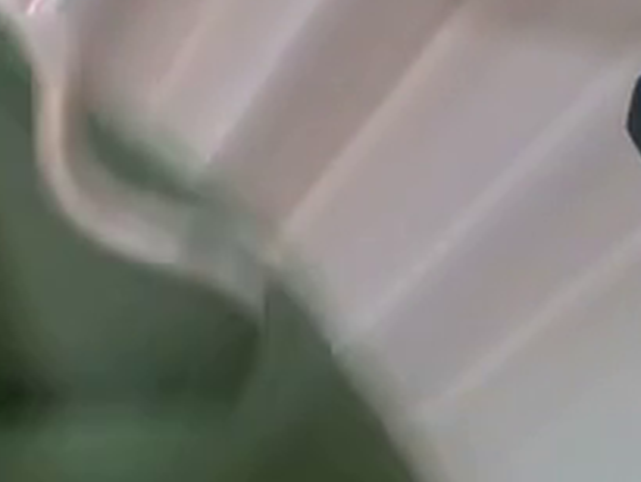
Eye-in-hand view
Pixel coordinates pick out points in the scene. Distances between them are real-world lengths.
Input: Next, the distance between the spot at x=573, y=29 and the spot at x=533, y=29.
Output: 2.5 centimeters
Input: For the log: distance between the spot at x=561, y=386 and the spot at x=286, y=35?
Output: 35.8 centimeters
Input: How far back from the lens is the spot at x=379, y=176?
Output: 78.0 centimeters
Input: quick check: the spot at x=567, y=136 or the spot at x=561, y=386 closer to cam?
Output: the spot at x=567, y=136
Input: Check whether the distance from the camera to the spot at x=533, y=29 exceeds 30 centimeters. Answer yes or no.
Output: yes
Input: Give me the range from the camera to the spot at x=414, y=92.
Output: 72.5 centimeters
